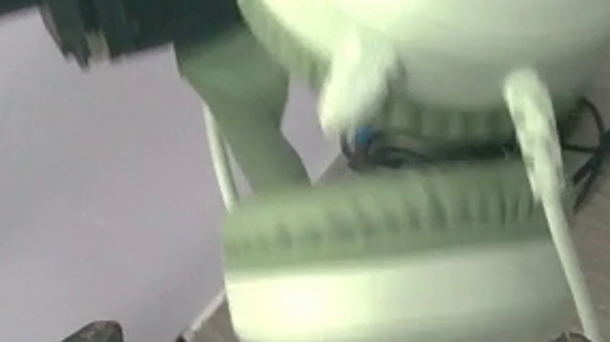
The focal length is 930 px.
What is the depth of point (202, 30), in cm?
35.9
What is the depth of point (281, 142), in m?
0.35
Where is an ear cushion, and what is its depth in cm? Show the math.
Location: (375, 216)
Endpoints: (376, 174), (387, 257)
Size in pixels = sqrt((387 - 376)**2 + (257 - 174)**2) = 84 px
Physical size ~ 2.1 cm
Depth = focal length * physical size / size in pixels = 930 * 2.1 / 84 = 23.2 cm
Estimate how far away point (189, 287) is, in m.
0.91
